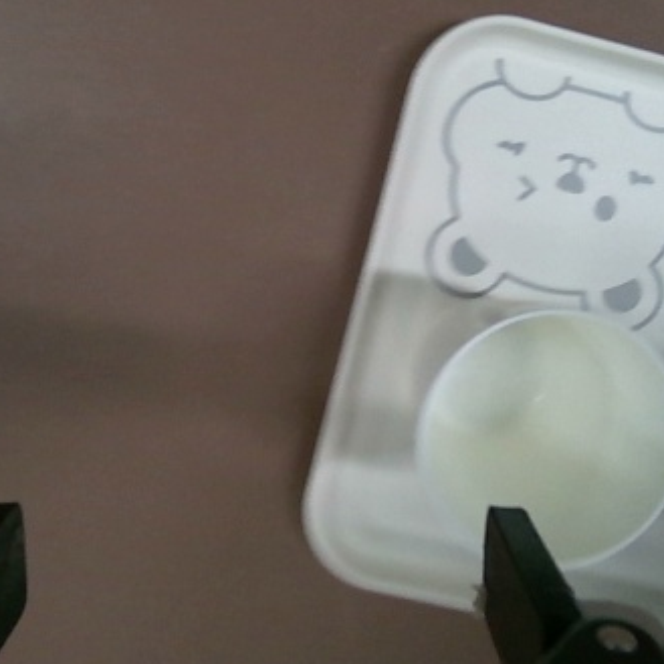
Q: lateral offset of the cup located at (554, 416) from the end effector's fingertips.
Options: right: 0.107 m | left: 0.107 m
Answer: right: 0.107 m
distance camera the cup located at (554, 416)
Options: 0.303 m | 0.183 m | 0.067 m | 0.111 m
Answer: 0.303 m
